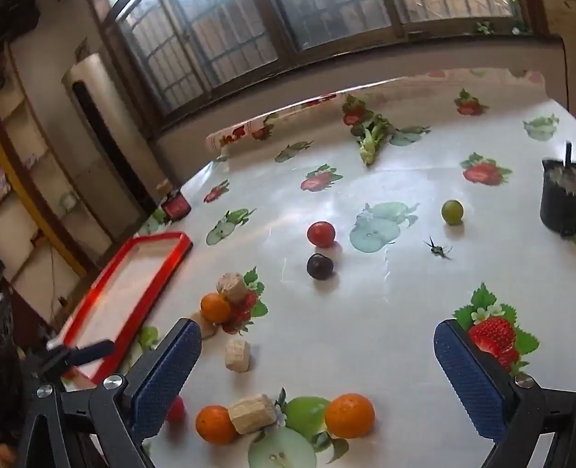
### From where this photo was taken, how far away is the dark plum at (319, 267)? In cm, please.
about 29.6 centimeters

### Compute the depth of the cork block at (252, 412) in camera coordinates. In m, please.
about 0.193 meters

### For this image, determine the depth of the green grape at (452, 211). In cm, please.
about 27.3 centimeters

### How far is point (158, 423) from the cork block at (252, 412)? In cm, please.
about 15.0 centimeters

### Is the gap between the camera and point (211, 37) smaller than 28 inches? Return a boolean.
false

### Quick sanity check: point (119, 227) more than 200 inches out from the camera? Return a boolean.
false

